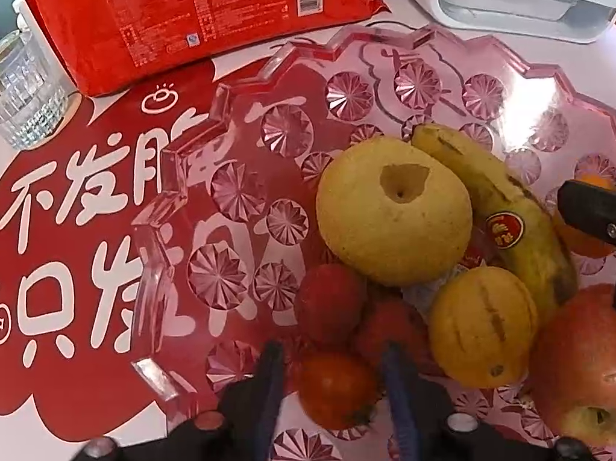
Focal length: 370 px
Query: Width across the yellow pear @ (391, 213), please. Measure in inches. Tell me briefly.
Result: The breadth of the yellow pear @ (391, 213) is about 2.8 inches.
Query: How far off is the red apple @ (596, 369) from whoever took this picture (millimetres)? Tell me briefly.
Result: Along the camera's viewing axis, the red apple @ (596, 369) is 98 millimetres out.
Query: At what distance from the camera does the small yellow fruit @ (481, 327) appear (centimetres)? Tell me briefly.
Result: The z-distance from the camera to the small yellow fruit @ (481, 327) is 13.1 centimetres.
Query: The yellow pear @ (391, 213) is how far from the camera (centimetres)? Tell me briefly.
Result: The distance from the camera to the yellow pear @ (391, 213) is 14.2 centimetres.
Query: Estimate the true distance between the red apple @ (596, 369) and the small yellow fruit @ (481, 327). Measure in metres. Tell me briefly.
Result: distance from the red apple @ (596, 369) to the small yellow fruit @ (481, 327) is roughly 0.048 metres
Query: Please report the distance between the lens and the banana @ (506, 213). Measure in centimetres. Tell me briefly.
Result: The range from the camera to the banana @ (506, 213) is 16.4 centimetres.
